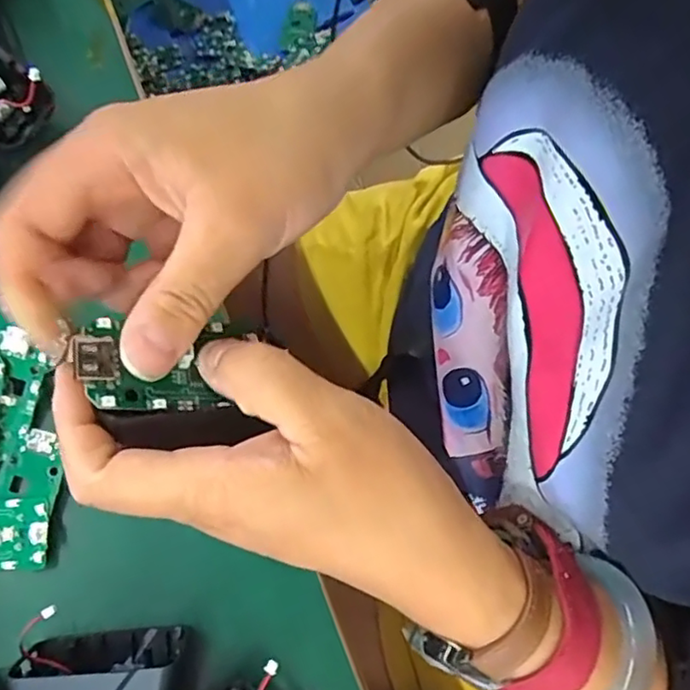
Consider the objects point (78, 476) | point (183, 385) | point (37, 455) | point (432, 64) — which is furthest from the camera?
point (37, 455)

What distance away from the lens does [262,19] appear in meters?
0.679

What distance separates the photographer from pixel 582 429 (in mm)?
198

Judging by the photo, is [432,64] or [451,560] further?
[432,64]

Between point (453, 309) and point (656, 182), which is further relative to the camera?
point (453, 309)

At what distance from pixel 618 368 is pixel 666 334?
0.056ft

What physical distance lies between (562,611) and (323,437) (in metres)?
0.098

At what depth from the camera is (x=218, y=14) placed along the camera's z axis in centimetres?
68.5

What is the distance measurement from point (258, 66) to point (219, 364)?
52.3cm

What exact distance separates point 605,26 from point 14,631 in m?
0.335

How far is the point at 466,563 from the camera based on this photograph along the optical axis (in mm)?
183

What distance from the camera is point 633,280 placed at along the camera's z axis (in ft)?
0.612

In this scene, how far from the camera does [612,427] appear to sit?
18.7 cm

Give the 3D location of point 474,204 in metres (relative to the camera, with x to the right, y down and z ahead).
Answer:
(0.051, -0.055, 0.259)

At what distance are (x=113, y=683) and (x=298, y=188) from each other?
196 mm

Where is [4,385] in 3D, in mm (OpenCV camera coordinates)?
(-162, 20, 286)

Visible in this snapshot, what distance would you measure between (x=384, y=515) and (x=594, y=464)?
6.9cm

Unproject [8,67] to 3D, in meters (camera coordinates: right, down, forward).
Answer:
(-0.174, -0.142, 0.324)

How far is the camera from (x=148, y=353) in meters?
0.184

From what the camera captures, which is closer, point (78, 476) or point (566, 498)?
point (78, 476)

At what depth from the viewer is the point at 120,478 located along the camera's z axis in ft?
0.569

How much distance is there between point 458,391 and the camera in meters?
0.289

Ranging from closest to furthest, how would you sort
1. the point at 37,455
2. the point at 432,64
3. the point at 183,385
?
the point at 183,385 < the point at 432,64 < the point at 37,455
